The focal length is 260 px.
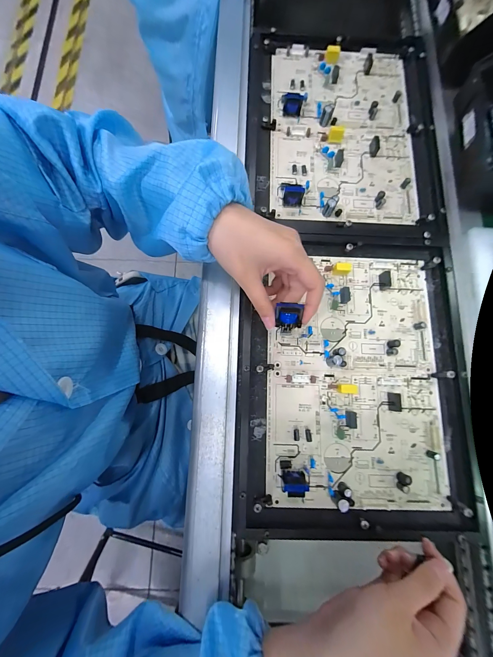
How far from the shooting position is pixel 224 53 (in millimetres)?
473

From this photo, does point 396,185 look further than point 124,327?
Yes

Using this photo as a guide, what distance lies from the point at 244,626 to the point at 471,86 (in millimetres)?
592

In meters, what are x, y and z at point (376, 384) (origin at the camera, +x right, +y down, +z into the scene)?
(0.153, 0.066, 0.305)

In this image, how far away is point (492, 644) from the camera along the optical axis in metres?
0.262

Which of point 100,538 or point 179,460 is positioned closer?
point 179,460

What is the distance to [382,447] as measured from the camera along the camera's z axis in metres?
0.290

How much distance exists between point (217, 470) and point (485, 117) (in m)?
0.526

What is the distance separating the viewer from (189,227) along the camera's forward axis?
210mm

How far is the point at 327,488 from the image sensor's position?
0.280m

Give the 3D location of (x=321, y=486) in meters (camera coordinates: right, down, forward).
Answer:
(0.082, 0.172, 0.281)

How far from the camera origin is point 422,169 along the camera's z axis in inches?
14.19

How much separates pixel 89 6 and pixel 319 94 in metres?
1.912

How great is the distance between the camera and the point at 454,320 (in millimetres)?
321

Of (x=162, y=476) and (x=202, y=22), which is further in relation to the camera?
(x=202, y=22)

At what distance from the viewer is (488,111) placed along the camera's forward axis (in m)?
0.321

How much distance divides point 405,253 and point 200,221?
272 mm

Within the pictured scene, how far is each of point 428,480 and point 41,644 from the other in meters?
0.380

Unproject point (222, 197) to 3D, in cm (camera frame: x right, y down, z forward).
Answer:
(-1.9, -10.7, 21.2)

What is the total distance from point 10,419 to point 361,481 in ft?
1.045

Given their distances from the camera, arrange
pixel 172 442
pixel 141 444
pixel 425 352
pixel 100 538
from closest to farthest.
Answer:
pixel 425 352 → pixel 141 444 → pixel 172 442 → pixel 100 538

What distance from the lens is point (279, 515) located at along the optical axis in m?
0.273

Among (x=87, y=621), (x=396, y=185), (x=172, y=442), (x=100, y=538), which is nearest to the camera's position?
(x=87, y=621)
